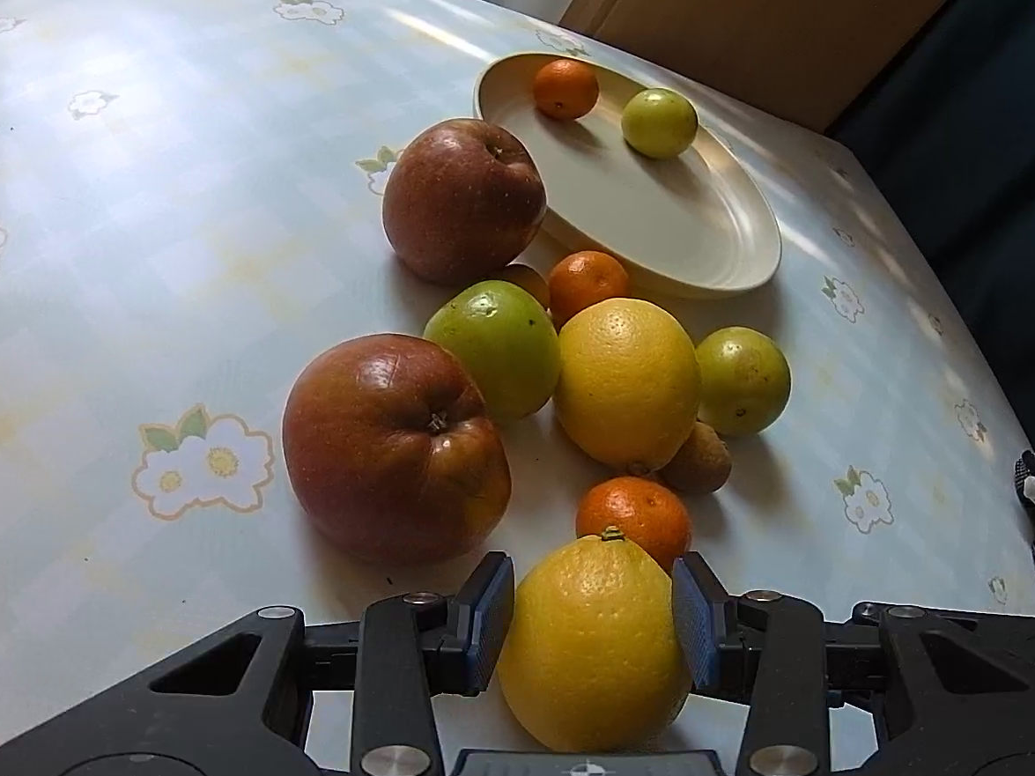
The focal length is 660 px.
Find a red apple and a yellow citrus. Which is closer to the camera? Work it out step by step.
Red apple: pixel (393, 450), depth ~ 15.4 cm
Yellow citrus: pixel (628, 387), depth ~ 22.1 cm
Comparison: 15.4 < 22.1
Closer to the camera: red apple
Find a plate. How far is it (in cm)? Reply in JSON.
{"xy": [691, 224], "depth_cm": 38.1}
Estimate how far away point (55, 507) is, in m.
0.141
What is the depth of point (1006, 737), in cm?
5.5
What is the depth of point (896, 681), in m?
0.074
